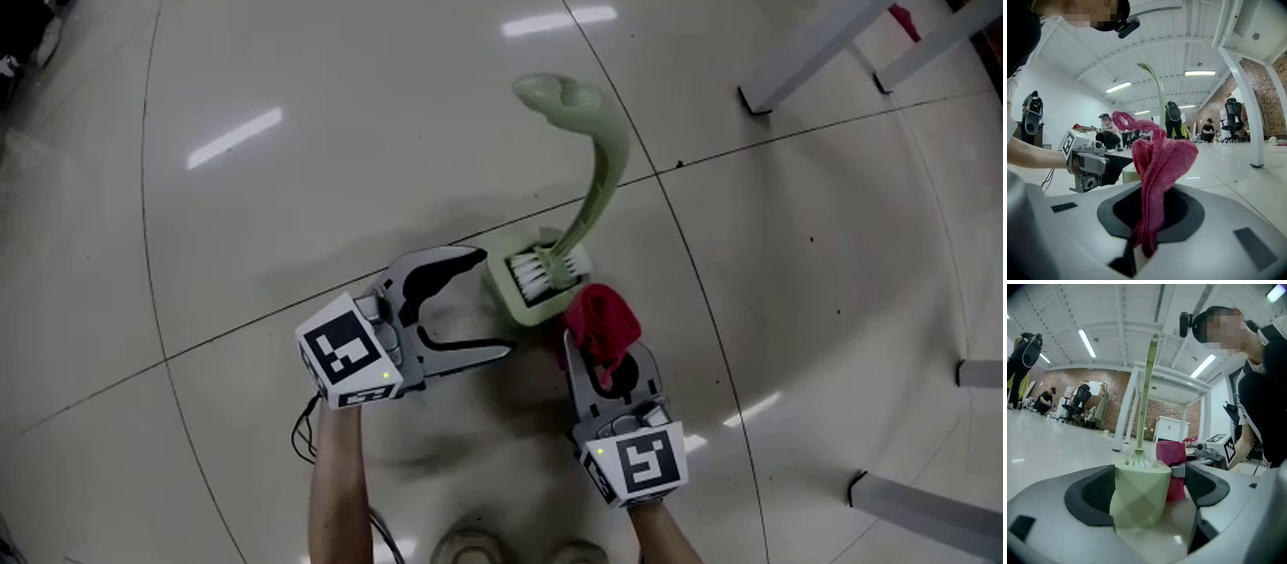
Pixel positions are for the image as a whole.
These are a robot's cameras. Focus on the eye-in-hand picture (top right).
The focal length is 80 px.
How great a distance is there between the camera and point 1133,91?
396.2 cm

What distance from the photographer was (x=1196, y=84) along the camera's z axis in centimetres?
326.9

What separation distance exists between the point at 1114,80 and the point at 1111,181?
3521mm

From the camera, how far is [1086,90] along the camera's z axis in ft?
9.289

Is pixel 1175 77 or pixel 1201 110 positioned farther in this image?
pixel 1201 110

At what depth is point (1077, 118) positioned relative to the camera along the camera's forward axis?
2.574m

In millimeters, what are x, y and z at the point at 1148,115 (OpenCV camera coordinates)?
(150, -2086, 6723)

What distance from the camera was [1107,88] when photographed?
136.29 inches

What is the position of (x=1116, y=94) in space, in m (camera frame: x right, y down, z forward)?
(-1.609, -2.339, 3.807)

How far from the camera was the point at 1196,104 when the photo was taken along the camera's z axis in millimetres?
5159

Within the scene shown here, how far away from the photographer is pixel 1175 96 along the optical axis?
442.7 centimetres

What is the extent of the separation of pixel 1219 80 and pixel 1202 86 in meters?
1.012

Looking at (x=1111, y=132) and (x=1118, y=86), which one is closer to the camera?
(x=1111, y=132)

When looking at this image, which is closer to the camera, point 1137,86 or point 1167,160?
point 1167,160

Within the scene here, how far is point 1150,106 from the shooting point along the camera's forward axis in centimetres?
596.0

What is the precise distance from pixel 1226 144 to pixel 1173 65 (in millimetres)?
3093

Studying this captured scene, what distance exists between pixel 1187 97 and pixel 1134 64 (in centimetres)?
376.7
